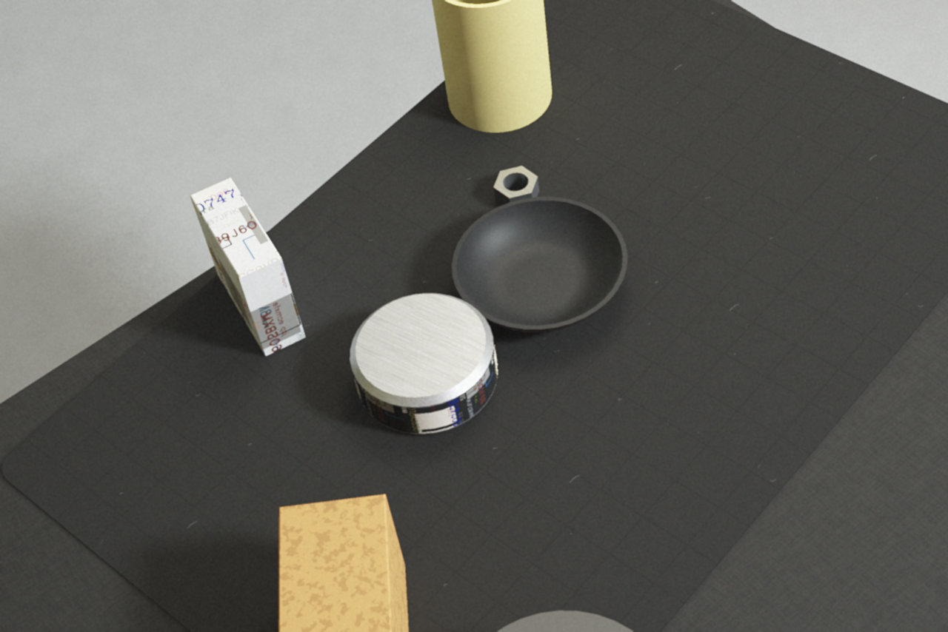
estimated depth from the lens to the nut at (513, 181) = 104.7 cm
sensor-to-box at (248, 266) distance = 92.9 cm
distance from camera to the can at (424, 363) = 92.1 cm
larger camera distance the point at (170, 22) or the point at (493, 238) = The point at (170, 22)
